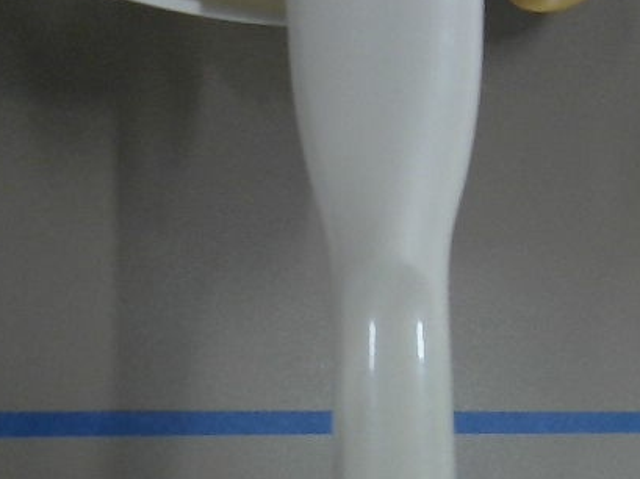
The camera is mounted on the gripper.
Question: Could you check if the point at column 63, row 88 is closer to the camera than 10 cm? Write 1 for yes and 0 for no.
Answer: 0

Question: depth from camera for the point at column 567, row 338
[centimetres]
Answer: 28.0 cm

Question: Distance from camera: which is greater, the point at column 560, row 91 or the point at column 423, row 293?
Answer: the point at column 560, row 91

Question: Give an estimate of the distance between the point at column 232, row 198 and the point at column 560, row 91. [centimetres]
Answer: 11.8 cm

